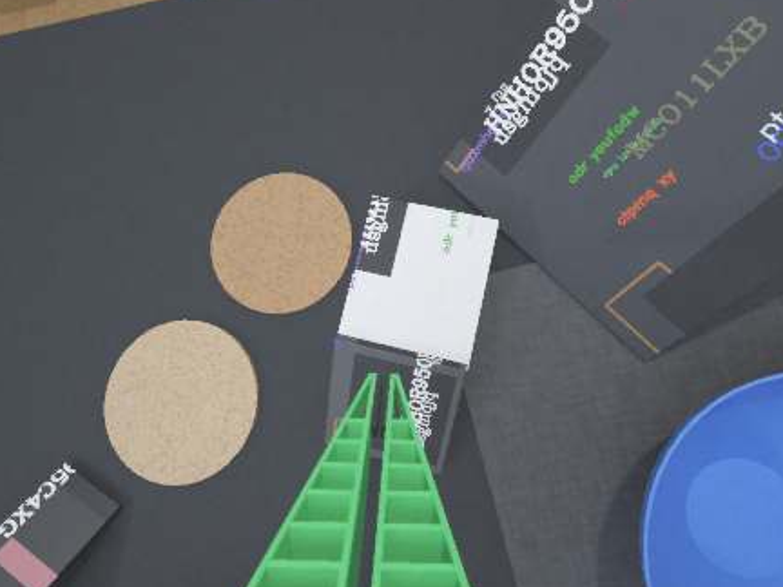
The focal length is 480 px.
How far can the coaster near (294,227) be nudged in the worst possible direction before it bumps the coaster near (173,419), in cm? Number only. 2.0
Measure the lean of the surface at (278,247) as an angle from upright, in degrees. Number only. 90
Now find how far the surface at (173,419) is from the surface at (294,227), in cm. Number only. 14.0
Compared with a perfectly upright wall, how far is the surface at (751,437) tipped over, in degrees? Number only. 44
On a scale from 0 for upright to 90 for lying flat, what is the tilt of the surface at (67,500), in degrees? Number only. 59
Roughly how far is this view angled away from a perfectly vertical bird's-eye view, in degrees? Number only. 10
